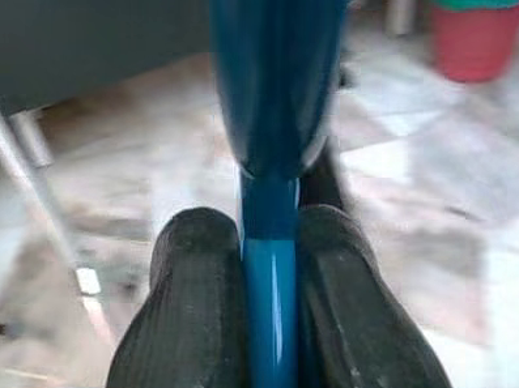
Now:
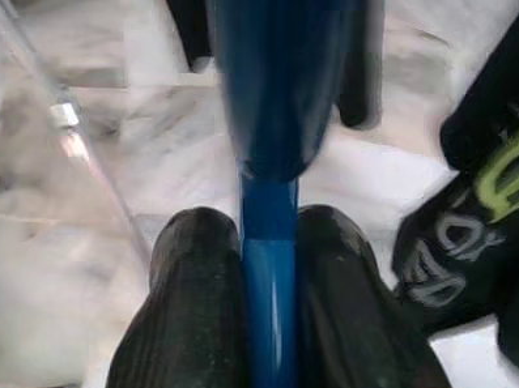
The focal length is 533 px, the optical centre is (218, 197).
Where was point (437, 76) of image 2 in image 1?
[472, 254]
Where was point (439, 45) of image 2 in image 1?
[472, 222]
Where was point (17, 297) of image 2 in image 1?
out of view
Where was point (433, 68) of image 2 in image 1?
[467, 246]
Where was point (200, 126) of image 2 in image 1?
hidden
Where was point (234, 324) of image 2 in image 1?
on the gripper
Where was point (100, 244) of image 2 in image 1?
out of view
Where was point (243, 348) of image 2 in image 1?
on the gripper
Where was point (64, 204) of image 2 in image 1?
[71, 361]
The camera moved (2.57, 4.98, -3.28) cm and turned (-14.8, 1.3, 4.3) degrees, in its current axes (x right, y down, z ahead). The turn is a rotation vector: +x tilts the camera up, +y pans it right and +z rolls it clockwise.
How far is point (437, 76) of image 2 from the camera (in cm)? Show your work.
Match in image 1: (472, 254)
Lens distortion: small
Corrected for the turn = (472, 254) rotated by (14.8, -1.3, -4.3) degrees = (458, 97)
Shift in x = 458 - 437 = 21 px
Pixels from centre = 458 - 218 = 240 px
Depth = (focal length × move right - pixels from centre × move ahead) / shift = (533 × 2.57 - 240 × (-3.28)) / 21 = (1369.81 - (-787.2)) / 21 = 2157.01 / 21 = 102.7 cm
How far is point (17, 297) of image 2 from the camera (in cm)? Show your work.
Match in image 1: out of view, so can't triangulate
Depth ≈ 95.9 cm
